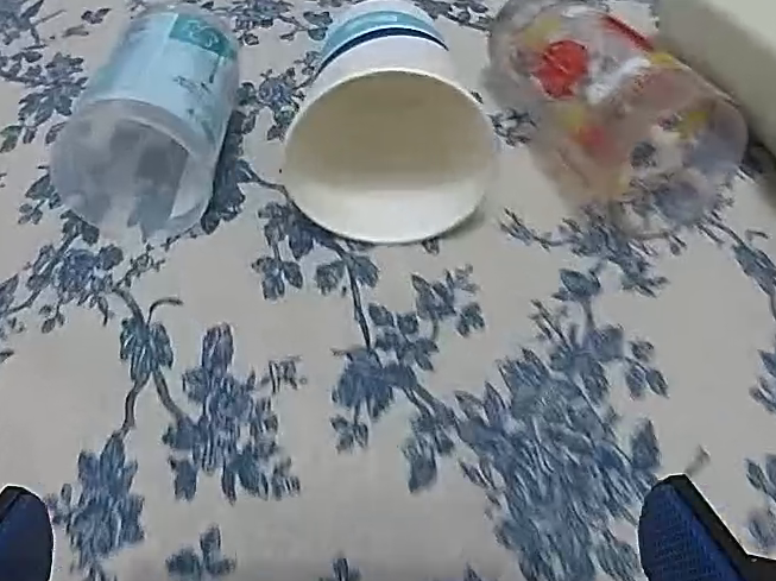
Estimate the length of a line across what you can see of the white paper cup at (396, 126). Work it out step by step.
Physical size ≈ 6.6 cm
Edge pixels: (308, 93), (493, 163)
Apparent size = √((493 - 308)² + (163 - 93)²) = 198 px
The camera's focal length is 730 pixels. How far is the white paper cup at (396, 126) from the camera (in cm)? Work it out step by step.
Depth = focal length × physical size / apparent size = 730 × 6.6 / 198 = 24.3 cm
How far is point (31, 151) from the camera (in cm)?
29.7
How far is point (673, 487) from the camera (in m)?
0.104
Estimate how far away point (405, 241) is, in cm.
26.2
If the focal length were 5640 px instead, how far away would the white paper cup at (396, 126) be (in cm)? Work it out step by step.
Depth = focal length × physical size / apparent size = 5640 × 6.6 / 198 = 188.0 cm
